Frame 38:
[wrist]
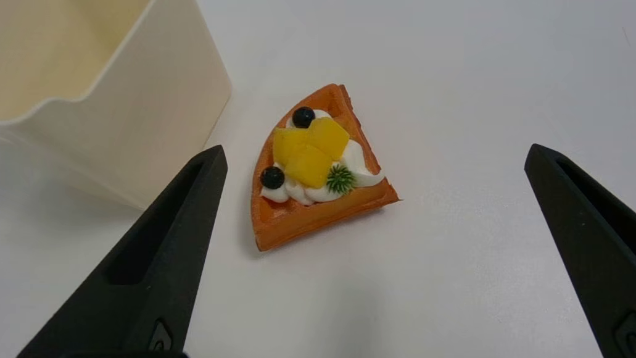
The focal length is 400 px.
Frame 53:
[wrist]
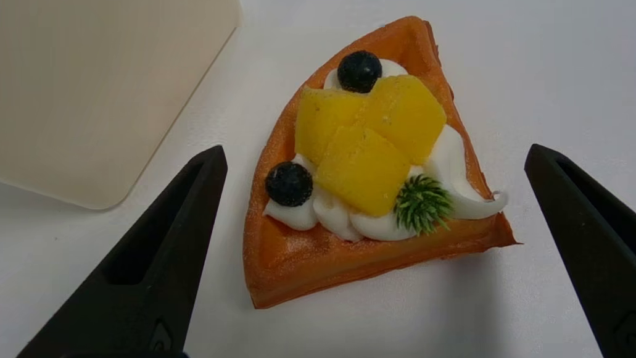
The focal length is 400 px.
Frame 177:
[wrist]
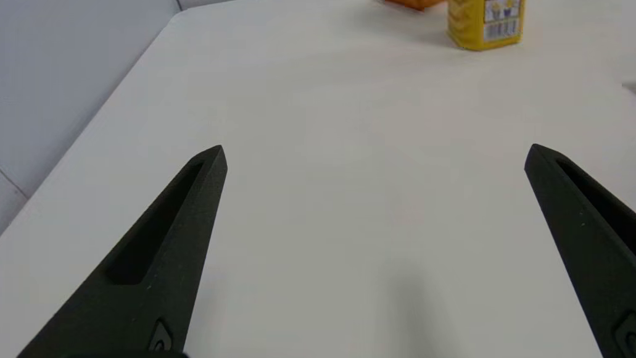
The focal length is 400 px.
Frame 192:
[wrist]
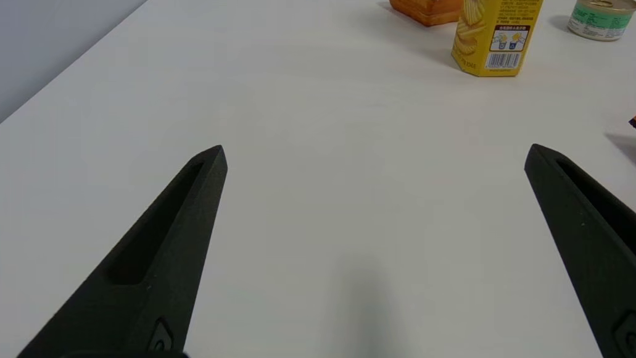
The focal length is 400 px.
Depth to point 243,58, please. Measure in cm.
In camera coordinates, point 243,58 has a depth of 39.6 centimetres.
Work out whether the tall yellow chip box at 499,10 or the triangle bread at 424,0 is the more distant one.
Comparing the tall yellow chip box at 499,10 with the triangle bread at 424,0, the object at greater depth is the triangle bread.
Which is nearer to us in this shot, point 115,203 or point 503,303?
Comparing point 115,203 with point 503,303, the nearer to the camera is point 503,303.
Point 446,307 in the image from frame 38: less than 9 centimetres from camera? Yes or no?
no
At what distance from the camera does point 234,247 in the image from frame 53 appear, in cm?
The camera is separated from point 234,247 in the image from frame 53 by 15.7 centimetres.
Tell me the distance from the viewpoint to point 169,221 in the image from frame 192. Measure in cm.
Looking through the camera, point 169,221 in the image from frame 192 is about 9.5 centimetres away.
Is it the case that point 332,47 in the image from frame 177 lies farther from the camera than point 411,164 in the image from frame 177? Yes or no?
yes
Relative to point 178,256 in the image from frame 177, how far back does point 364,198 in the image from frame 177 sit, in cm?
With point 178,256 in the image from frame 177 set to zero depth, point 364,198 in the image from frame 177 sits at 16.5 centimetres.
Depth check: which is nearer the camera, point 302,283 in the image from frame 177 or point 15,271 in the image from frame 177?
Between point 15,271 in the image from frame 177 and point 302,283 in the image from frame 177, the nearer to the camera turns out to be point 302,283 in the image from frame 177.
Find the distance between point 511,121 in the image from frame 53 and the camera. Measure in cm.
Point 511,121 in the image from frame 53 sits 15.6 centimetres from the camera.
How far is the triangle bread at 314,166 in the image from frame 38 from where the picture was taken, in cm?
The camera depth at the triangle bread at 314,166 in the image from frame 38 is 21.8 centimetres.
